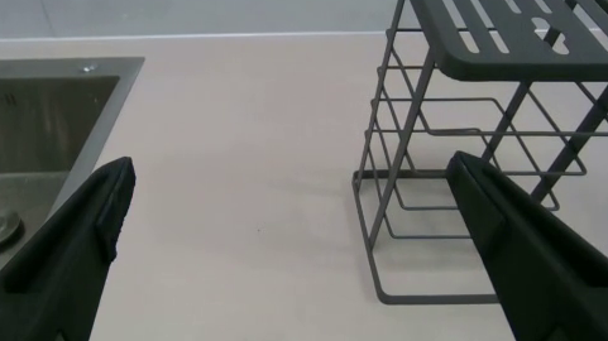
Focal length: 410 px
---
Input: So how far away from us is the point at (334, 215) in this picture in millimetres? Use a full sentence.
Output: From the look of it, the point at (334, 215) is 384 mm from the camera.
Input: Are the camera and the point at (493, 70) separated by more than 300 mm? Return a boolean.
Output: False
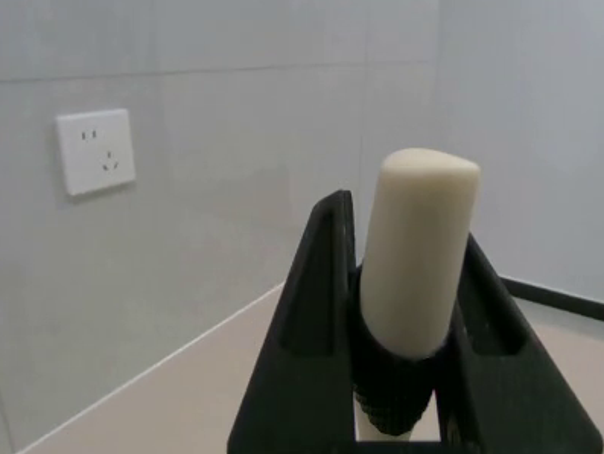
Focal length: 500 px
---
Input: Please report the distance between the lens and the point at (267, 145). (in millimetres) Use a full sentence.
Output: The camera sees the point at (267, 145) at a depth of 815 mm.
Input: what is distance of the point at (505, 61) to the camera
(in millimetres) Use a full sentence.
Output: Looking through the camera, the point at (505, 61) is about 1447 mm away.
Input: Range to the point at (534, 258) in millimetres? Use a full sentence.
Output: The image puts the point at (534, 258) at a depth of 1641 mm.
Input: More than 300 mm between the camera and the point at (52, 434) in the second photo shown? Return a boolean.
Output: True
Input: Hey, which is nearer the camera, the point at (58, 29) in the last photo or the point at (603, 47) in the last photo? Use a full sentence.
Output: Of the point at (58, 29) in the last photo and the point at (603, 47) in the last photo, the one in front from the camera's view is the point at (58, 29) in the last photo.
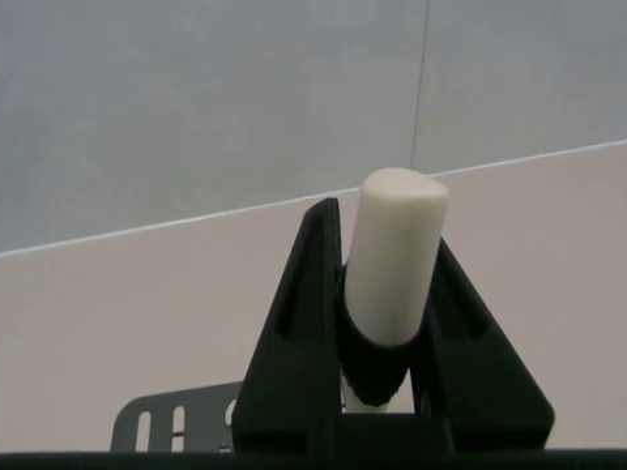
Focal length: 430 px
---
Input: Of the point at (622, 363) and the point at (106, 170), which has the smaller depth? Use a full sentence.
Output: Of the point at (622, 363) and the point at (106, 170), the camera is closer to the point at (622, 363).
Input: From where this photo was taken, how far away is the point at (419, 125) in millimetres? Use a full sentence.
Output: The estimated depth of the point at (419, 125) from the camera is 609 mm.
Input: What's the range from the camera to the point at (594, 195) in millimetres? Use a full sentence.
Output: The point at (594, 195) sits 617 mm from the camera.
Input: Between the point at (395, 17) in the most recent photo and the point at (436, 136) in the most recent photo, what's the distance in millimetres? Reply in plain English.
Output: Straight-line distance, the point at (395, 17) in the most recent photo to the point at (436, 136) in the most recent photo: 190 mm.
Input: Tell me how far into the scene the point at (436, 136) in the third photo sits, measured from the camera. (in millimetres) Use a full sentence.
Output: The point at (436, 136) in the third photo has a depth from the camera of 627 mm.
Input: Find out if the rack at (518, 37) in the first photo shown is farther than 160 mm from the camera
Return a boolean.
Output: True
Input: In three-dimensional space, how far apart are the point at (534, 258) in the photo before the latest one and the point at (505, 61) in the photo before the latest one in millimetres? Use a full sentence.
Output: The segment joining the point at (534, 258) in the photo before the latest one and the point at (505, 61) in the photo before the latest one has a length of 668 mm.
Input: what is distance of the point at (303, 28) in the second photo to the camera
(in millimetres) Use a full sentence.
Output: In camera coordinates, the point at (303, 28) in the second photo has a depth of 829 mm.
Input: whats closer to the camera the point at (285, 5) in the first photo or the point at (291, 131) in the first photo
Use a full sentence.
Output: Checking the point at (285, 5) in the first photo against the point at (291, 131) in the first photo, the one with less depth is the point at (291, 131) in the first photo.
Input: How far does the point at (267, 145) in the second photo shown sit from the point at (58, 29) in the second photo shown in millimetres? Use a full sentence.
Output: The estimated distance from the point at (267, 145) in the second photo shown to the point at (58, 29) in the second photo shown is 369 mm.
